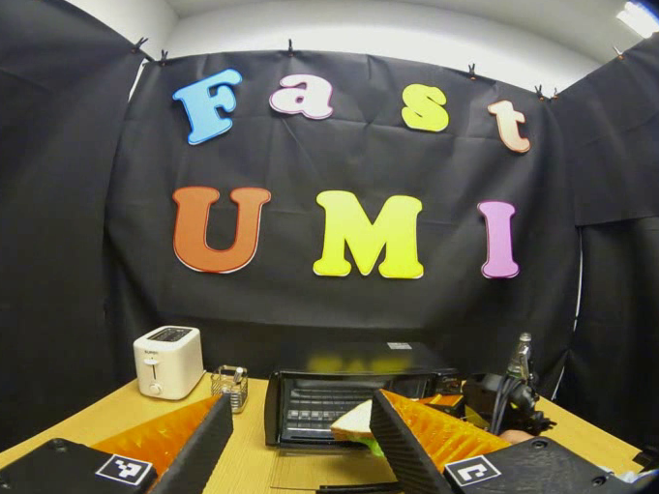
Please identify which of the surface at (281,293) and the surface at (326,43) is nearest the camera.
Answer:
The surface at (281,293).
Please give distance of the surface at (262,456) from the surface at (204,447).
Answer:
Roughly 465 mm.
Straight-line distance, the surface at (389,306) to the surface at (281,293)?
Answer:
Roughly 334 mm.
